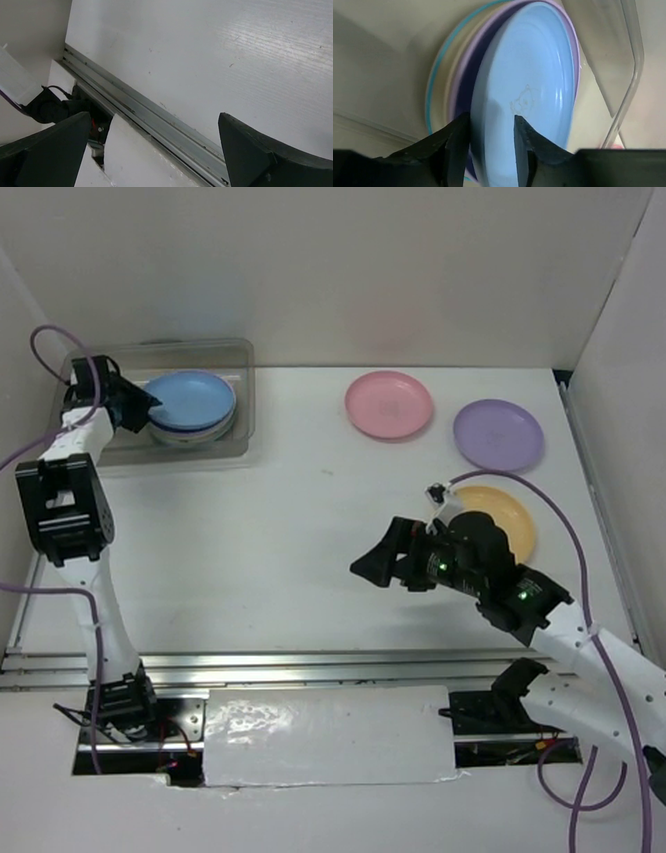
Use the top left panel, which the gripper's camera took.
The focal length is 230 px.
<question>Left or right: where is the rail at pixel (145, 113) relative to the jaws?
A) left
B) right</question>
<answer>A) left</answer>
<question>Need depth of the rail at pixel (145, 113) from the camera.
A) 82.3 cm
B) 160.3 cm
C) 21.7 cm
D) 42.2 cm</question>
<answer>D) 42.2 cm</answer>
